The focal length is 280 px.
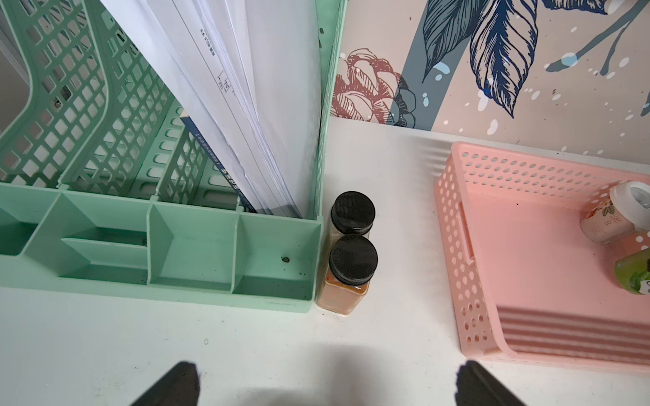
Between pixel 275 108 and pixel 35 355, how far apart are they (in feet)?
1.04

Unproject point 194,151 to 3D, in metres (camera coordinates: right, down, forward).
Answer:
(-0.164, -0.060, 0.358)

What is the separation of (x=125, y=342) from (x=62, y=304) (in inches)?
3.12

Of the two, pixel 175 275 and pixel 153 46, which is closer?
pixel 153 46

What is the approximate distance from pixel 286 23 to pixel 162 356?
334 mm

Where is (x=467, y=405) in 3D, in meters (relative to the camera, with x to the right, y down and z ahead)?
(0.046, 0.061, 0.087)

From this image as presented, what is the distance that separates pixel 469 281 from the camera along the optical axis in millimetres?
308

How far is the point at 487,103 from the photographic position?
492 millimetres

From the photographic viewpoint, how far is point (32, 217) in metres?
0.30

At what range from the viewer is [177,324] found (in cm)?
29.4

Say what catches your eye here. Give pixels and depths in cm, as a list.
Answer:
- yogurt jar (642, 276): 34.8 cm

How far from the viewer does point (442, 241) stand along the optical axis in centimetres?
39.2

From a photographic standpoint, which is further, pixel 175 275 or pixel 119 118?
pixel 119 118

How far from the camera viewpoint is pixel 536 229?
1.393 ft

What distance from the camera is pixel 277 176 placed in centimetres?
29.6

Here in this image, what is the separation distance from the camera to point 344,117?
1.661 feet

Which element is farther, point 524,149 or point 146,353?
point 524,149

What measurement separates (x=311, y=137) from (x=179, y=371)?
343 millimetres
